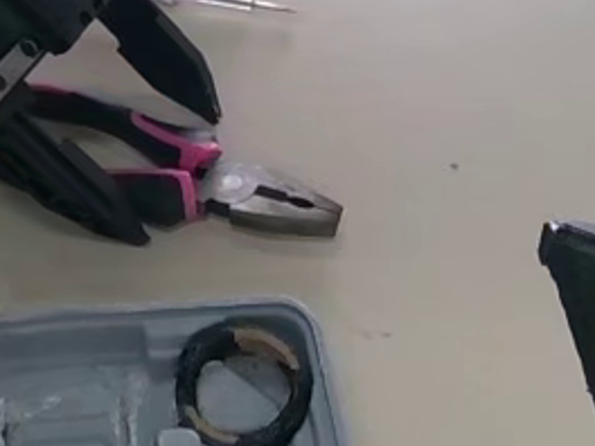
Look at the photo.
[request] How far off is the pliers seen at (190, 170) from whoever took this picture, in cm? Roughly is fine. Reply in plain English.
[reply] Its depth is about 34 cm.
[request] Based on this photo, what's the distance between the pliers seen at (190, 170) and the tape roll seen at (240, 390), in cm? Roughly is fine. Reply in plain English.
[reply] Approximately 9 cm.
[request] Compute the norm of the vector from the spot at (235, 366) to the spot at (170, 97). I need it in cm. Roughly is fine. Reply in plain English.
[reply] About 12 cm apart.
[request] What's the 3D distance the spot at (445, 25) to the spot at (591, 235), in cm? Roughly is fine. Reply in plain English.
[reply] Approximately 36 cm.
[request] Which has the lower depth value, the tape roll seen at (240, 390) or the spot at (591, 235)? Reply in plain English.
[reply] That would be the spot at (591, 235).
